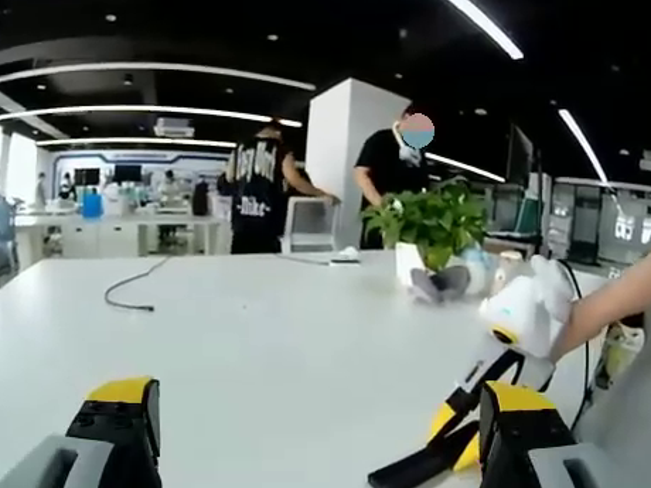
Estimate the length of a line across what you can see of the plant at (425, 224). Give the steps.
Actual size ~ 22.5 cm
Edge pixels: (420, 193), (433, 271)
Size in the image = sqrt((433 - 420)**2 + (271 - 193)**2) = 79 px
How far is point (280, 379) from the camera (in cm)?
36.2
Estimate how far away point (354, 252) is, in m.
1.240
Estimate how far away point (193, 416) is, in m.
0.260
